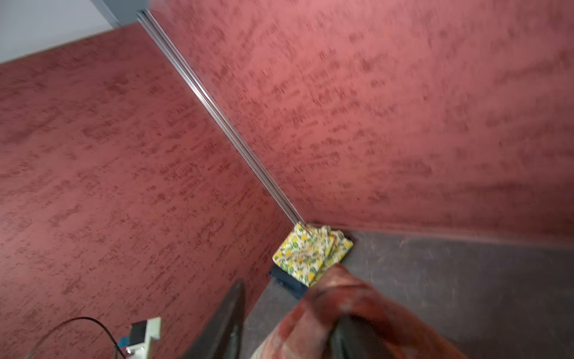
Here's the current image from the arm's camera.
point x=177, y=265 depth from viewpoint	658 millimetres
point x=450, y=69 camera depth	318 millimetres
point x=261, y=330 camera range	627 millimetres
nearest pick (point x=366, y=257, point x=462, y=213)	point x=462, y=213
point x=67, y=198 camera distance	528 millimetres
